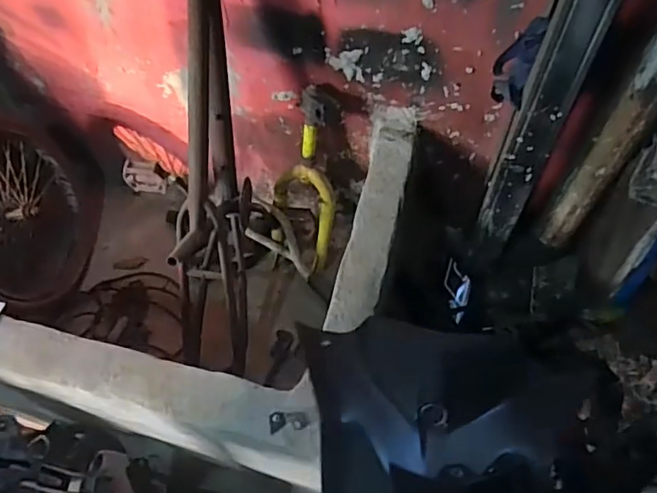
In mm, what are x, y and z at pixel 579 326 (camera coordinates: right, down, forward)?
(571, 181, 1300)

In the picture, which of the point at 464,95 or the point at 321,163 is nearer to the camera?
the point at 464,95

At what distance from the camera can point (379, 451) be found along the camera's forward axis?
0.552 m

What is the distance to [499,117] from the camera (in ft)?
3.789

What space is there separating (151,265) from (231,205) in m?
0.403

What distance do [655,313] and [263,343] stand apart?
897 mm

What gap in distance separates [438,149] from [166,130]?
0.700 m

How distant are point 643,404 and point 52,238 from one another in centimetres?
145.3

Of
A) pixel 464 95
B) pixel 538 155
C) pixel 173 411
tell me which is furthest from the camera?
pixel 464 95

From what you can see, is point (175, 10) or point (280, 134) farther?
point (280, 134)

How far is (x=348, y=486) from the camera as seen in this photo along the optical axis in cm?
52.7

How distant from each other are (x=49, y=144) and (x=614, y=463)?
160.5cm

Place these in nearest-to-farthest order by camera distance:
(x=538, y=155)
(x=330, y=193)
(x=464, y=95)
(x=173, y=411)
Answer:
1. (x=173, y=411)
2. (x=538, y=155)
3. (x=464, y=95)
4. (x=330, y=193)

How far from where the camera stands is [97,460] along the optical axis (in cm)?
81.6

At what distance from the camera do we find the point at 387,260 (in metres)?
1.042

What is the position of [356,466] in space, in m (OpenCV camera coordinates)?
(0.026, 0.208, 0.536)

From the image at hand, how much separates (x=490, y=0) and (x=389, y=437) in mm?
759

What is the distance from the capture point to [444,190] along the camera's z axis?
1354 millimetres

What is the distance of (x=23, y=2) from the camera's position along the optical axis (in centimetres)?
124.1

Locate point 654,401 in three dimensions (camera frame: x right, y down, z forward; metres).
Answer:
(0.701, 0.334, 1.230)

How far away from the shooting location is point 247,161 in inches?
57.61

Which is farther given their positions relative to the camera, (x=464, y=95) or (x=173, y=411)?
(x=464, y=95)

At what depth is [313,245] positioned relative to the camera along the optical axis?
1430 millimetres
